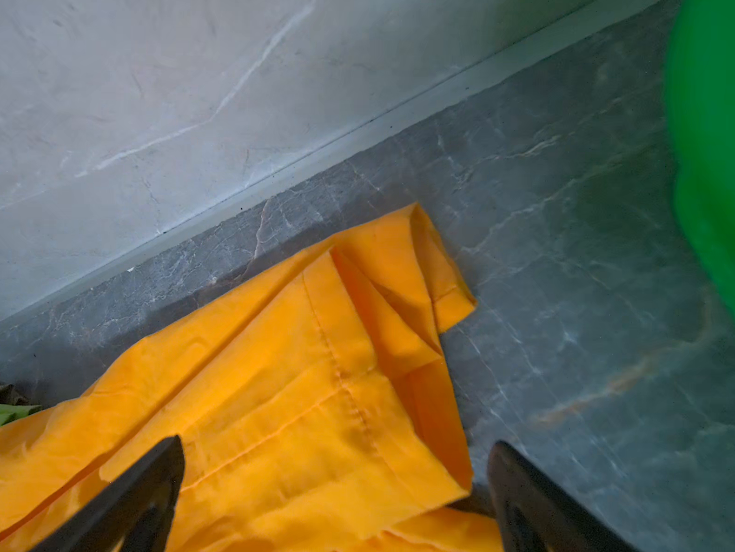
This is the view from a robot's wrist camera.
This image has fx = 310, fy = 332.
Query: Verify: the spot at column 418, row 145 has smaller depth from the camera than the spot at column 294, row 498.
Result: No.
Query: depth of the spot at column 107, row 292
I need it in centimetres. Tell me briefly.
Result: Looks like 28.5 cm.
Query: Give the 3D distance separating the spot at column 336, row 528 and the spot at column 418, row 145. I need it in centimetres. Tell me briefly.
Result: About 19.9 cm, straight-line.
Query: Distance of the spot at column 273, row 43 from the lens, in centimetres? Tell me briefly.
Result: Close to 14.9 cm.
